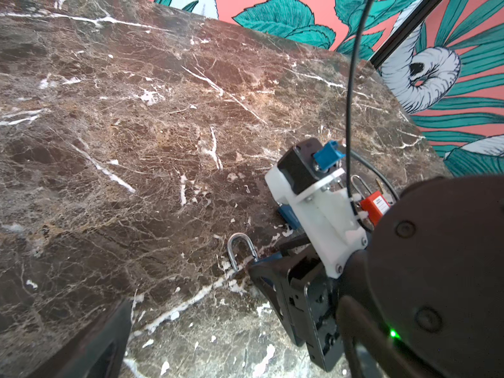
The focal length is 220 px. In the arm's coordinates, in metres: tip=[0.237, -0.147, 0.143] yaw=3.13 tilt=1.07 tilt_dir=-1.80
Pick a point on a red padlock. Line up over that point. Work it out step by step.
Red padlock: pixel (375, 206)
Going straight down, the gripper lands at: (178, 321)
Offset right in the picture ≈ 0.291 m
Offset up in the picture ≈ 0.147 m
Picture right, in the arm's axes = (cos(yaw), sin(yaw)) = (cos(3.13), sin(3.13)) = (-1.000, 0.012)
Picture up, in the arm's axes = (-sin(yaw), cos(yaw)) = (-0.012, -1.000)
Move = offset right * picture right + offset up * picture up = 0.291 * (-1.000, 0.012) + 0.147 * (-0.012, -1.000) = (-0.293, -0.144) m
Goal = tip + move = (0.237, -0.147) + (-0.293, -0.144) = (-0.056, -0.291) m
Distance to move = sqrt((-0.293)^2 + (-0.144)^2) = 0.326 m
Already lined up (within 0.02 m)? 0.326 >= 0.02, so no
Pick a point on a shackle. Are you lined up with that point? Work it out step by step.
Shackle: pixel (240, 249)
Going straight down, the gripper lands at: (178, 321)
Offset right in the picture ≈ 0.064 m
Offset up in the picture ≈ 0.069 m
Picture right, in the arm's axes = (cos(yaw), sin(yaw)) = (cos(3.13), sin(3.13)) = (-1.000, 0.012)
Picture up, in the arm's axes = (-sin(yaw), cos(yaw)) = (-0.012, -1.000)
Move = offset right * picture right + offset up * picture up = 0.064 * (-1.000, 0.012) + 0.069 * (-0.012, -1.000) = (-0.065, -0.068) m
Goal = tip + move = (0.237, -0.147) + (-0.065, -0.068) = (0.172, -0.215) m
Distance to move = sqrt((-0.065)^2 + (-0.068)^2) = 0.094 m
Lined up (within 0.02 m)? 0.094 >= 0.02, so no
